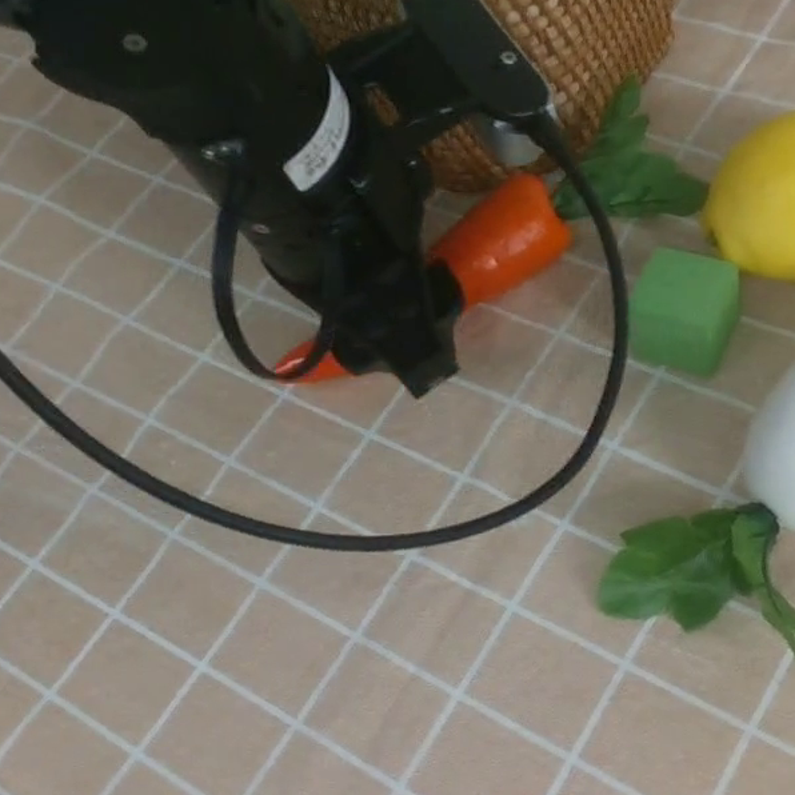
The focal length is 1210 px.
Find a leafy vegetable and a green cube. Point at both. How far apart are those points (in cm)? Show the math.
Leafy vegetable: pixel (688, 564), depth: about 44.0 cm
Green cube: pixel (683, 304), depth: about 47.4 cm
Gap across the image: about 9.9 cm
Depth gap = 47.4 - 44.0 = 3.4 cm
Straight-line distance = sqrt(gap across the image^2 + depth gap^2) = sqrt(9.9^2 + 3.4^2) = 10.5 cm
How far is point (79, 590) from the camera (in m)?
0.504
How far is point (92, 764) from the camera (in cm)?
46.2
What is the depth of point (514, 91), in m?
0.406
